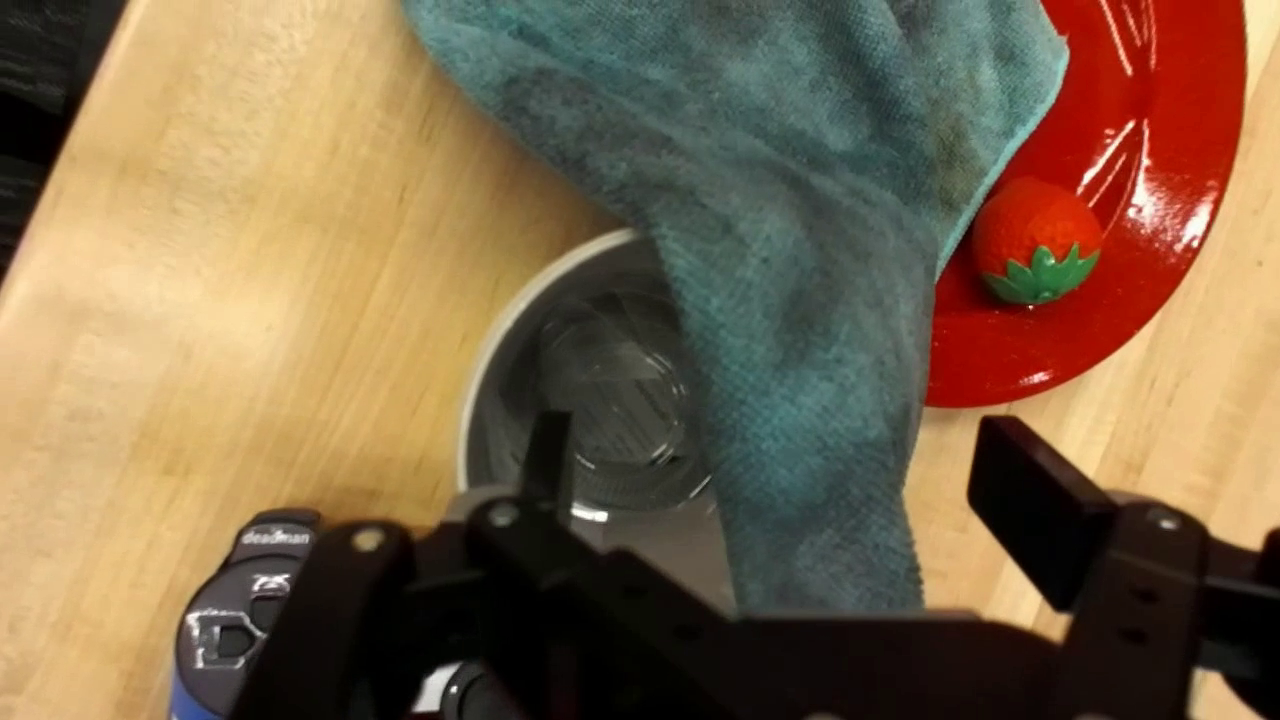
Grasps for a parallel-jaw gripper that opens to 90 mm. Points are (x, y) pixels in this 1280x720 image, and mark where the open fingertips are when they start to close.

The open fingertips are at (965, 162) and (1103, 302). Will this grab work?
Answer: Yes

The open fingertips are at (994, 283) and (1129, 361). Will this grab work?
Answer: No

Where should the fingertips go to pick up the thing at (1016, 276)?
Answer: [[951, 211], [1088, 288]]

